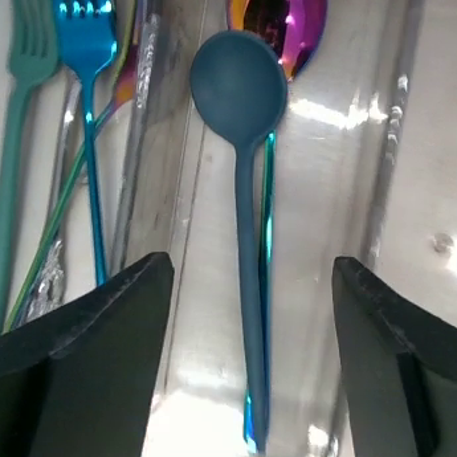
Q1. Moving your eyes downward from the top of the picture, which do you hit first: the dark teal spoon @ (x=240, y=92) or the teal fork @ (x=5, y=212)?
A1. the dark teal spoon

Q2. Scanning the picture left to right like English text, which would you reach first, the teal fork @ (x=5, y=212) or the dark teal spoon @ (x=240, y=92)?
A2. the teal fork

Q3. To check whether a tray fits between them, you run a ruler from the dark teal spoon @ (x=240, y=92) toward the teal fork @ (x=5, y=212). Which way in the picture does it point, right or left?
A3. left

